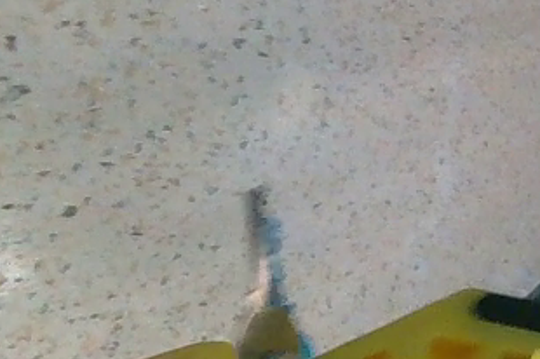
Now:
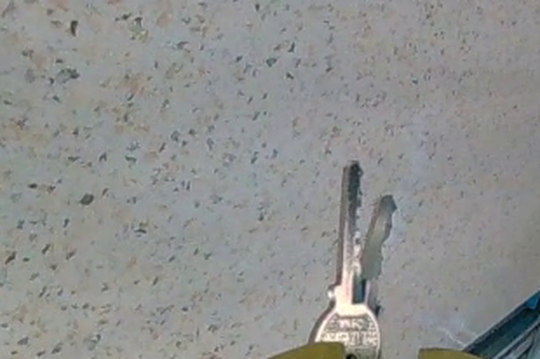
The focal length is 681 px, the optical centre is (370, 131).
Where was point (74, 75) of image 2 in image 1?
[24, 91]
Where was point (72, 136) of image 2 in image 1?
[37, 152]
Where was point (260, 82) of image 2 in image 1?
[232, 66]
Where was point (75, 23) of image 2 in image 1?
[13, 38]
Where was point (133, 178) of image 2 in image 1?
[114, 183]
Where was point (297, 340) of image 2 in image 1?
[334, 317]
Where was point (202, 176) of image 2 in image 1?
[191, 170]
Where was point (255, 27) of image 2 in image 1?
[212, 10]
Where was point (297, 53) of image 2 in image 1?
[265, 29]
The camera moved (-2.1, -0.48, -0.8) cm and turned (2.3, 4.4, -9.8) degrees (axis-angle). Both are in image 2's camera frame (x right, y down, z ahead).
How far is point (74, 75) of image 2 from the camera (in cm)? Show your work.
Match in image 1: (24, 91)
Lens distortion: small
Corrected for the turn = (24, 91) rotated by (-2.3, -4.4, 9.8) degrees = (-33, 52)
Shift in x = -33 - 74 = -107 px
Pixels from centre = -33 - 370 = -403 px
Depth = (focal length * move right - pixels from centre * move ahead) / shift = (681 * (-2.1) - (-403) * (-0.8)) / (-107) = (-1430.1 - 322.4) / (-107) = -1752.5 / (-107) = 16.4 cm
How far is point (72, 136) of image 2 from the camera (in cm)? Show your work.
Match in image 1: (37, 152)
Lens distortion: small
Corrected for the turn = (37, 152) rotated by (-2.3, -4.4, 9.8) degrees = (-31, 117)
Shift in x = -31 - 72 = -103 px
Pixels from centre = -31 - 370 = -401 px
Depth = (focal length * move right - pixels from centre * move ahead) / shift = (681 * (-2.1) - (-401) * (-0.8)) / (-103) = (-1430.1 - 320.8) / (-103) = -1750.9 / (-103) = 17.0 cm
